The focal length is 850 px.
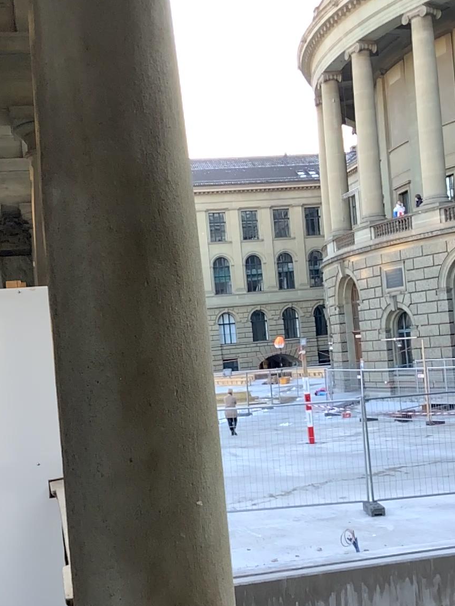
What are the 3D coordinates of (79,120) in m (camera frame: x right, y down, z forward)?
(-0.35, -0.44, 2.06)

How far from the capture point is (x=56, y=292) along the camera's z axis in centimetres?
212

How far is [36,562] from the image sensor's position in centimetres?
468

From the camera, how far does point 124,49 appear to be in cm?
207

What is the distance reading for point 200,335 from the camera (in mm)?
2101

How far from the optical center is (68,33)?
208cm

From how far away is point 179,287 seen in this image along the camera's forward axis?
209 centimetres

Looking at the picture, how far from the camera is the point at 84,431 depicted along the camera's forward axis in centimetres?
202

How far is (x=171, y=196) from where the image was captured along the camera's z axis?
2.12 m

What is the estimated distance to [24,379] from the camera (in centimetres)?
478

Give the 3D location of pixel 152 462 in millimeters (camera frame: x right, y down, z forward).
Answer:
(-181, 384, 2006)
